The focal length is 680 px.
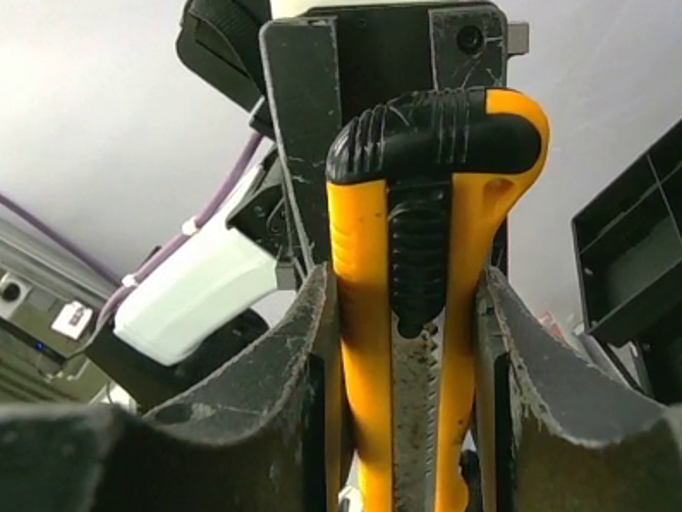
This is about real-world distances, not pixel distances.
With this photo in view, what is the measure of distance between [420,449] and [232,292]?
0.878 feet

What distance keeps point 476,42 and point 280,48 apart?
0.178 feet

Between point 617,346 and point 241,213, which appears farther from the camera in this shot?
point 617,346

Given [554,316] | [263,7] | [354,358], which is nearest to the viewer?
[354,358]

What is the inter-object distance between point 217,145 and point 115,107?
124 mm

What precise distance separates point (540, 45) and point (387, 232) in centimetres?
66.0

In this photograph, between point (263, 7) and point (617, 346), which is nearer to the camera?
point (263, 7)

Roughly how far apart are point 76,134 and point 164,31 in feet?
0.589

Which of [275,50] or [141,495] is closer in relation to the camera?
[141,495]

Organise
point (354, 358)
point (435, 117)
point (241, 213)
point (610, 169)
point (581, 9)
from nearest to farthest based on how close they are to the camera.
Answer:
point (435, 117) < point (354, 358) < point (241, 213) < point (581, 9) < point (610, 169)

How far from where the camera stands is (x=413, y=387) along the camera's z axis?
0.484ft

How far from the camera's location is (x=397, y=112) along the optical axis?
116 mm

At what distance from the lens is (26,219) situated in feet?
2.991

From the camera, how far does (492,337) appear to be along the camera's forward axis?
11.0 cm

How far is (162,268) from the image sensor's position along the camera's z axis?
17.54 inches

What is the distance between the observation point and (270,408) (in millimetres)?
79

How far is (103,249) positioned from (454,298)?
33.81 inches

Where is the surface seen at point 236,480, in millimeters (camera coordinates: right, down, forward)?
(-8, 18, 57)

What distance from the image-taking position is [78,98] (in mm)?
811

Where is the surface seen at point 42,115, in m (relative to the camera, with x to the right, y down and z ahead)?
(-0.353, -0.168, 0.831)

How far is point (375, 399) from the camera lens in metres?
0.152

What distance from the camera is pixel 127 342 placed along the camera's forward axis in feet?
1.596

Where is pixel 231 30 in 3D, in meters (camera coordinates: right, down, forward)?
(-0.044, -0.090, 0.269)
